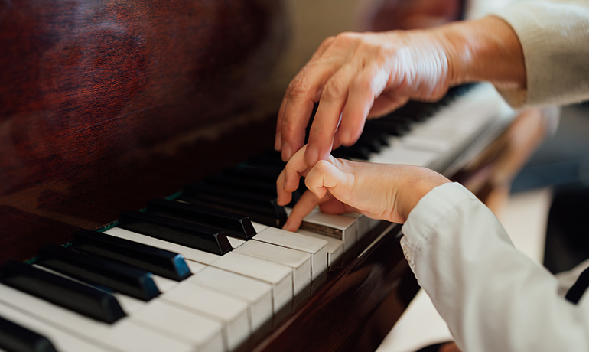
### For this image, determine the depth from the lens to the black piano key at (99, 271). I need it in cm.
Around 37.9 centimeters

